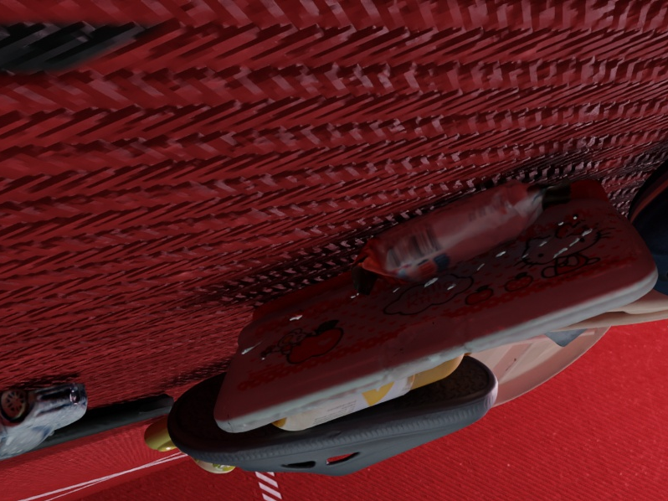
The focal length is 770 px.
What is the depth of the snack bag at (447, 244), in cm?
33.4
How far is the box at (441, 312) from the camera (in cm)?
38.2
